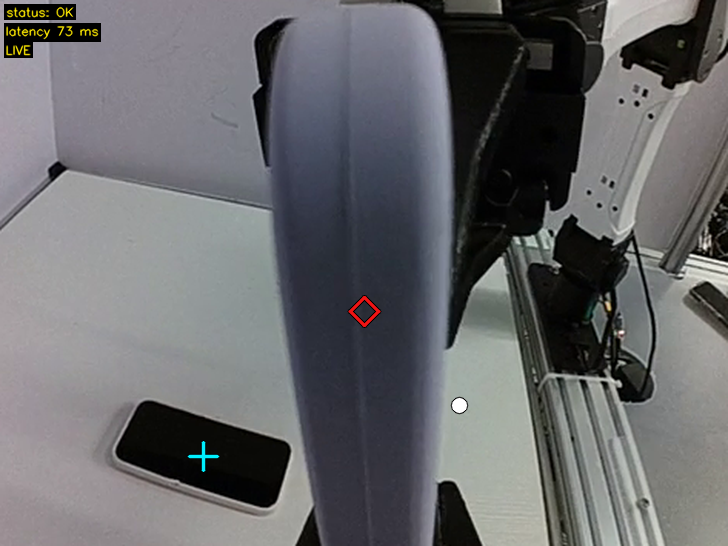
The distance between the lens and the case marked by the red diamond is 3.8 centimetres.
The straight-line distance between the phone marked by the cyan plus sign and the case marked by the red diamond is 43.6 centimetres.
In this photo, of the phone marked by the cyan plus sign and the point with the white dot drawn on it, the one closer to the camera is the phone marked by the cyan plus sign.
